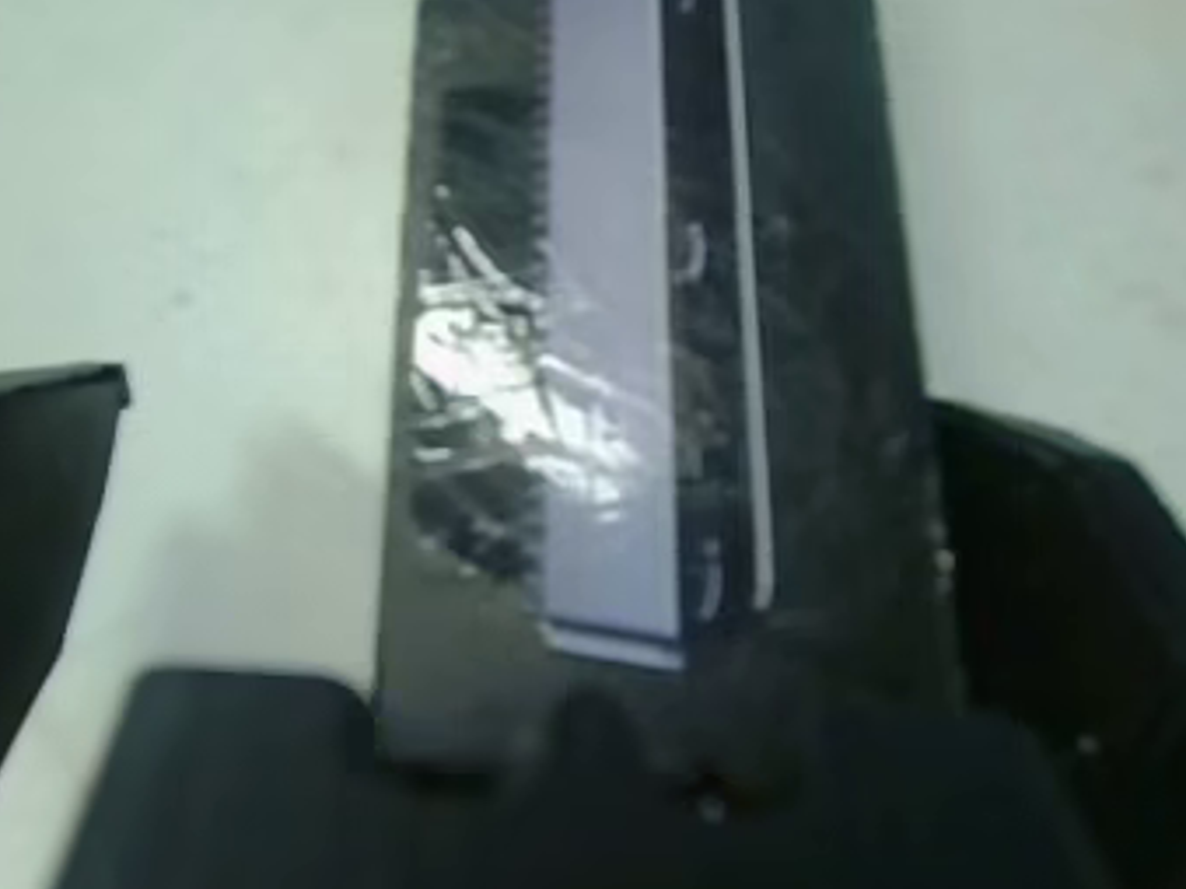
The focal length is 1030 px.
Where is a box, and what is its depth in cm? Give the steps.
Position in the image: (666, 512)
Edges: (401, 351), (911, 318)
Size in pixels = sqrt((911 - 401)**2 + (351 - 318)**2) = 511 px
True size ~ 4.9 cm
Distance from the camera = focal length * true size / size in pixels = 1030 * 4.9 / 511 = 9.9 cm
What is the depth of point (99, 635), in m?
0.129
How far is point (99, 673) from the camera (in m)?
0.127
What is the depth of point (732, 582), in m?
0.088
